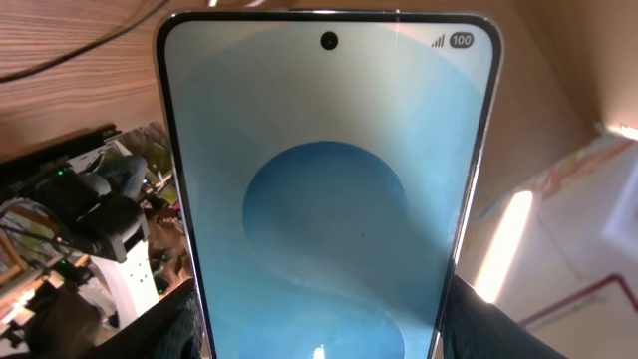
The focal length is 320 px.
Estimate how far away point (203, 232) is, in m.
0.081
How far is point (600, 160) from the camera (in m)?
2.047
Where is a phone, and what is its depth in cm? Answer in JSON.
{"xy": [326, 101], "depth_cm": 7.0}
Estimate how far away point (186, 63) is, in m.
0.066
